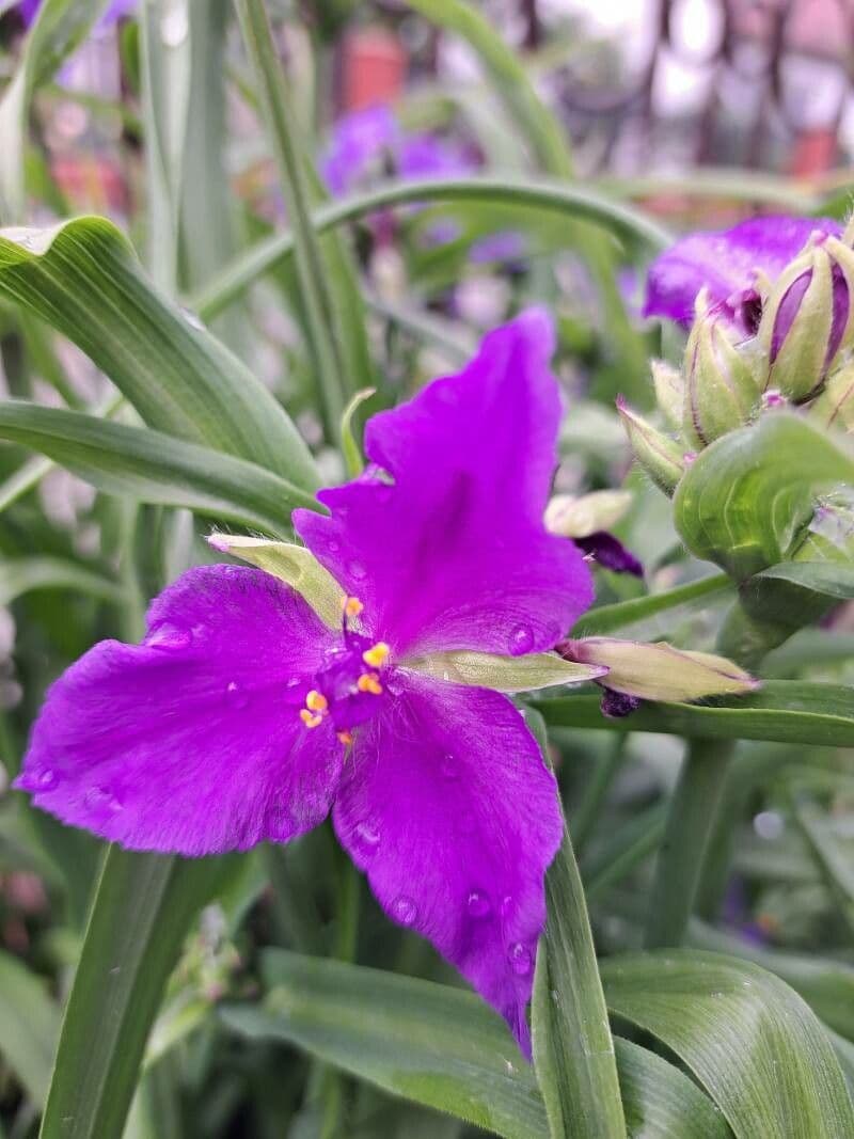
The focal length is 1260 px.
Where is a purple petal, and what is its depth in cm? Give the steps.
Location: (456, 832)
Edge pixels: (411, 675), (527, 1054)
Span in the image = sqrt((527 - 411)^2 + (1054 - 675)^2) = 396 px
Physical span ≈ 3.5 cm
Depth = focal length * physical span / span in the image = 1260 * 3.5 / 396 = 11.1 cm
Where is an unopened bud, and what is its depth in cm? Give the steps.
Location: (659, 668)
Edge pixels: (558, 650), (756, 686)
Span in the image = sqrt((756 - 558)^2 + (686 - 650)^2) = 201 px
Physical span ≈ 1.8 cm
Depth = focal length * physical span / span in the image = 1260 * 1.8 / 201 = 11.3 cm
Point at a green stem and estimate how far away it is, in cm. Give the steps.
Location: (685, 839)
Edge pixels: (659, 947), (711, 740)
Span in the image = sqrt((711 - 659)^2 + (947 - 740)^2) = 213 px
Physical span ≈ 2.4 cm
Depth = focal length * physical span / span in the image = 1260 * 2.4 / 213 = 14.2 cm
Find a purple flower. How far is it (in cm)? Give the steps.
Location: (358, 693)
Edge pixels: (209, 852), (551, 328)
Span in the image = sqrt((551 - 209)^2 + (852 - 328)^2) = 626 px
Physical span ≈ 5.5 cm
Depth = focal length * physical span / span in the image = 1260 * 5.5 / 626 = 11.1 cm
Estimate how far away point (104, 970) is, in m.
0.128
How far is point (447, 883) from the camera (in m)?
0.109
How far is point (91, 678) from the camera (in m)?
0.107
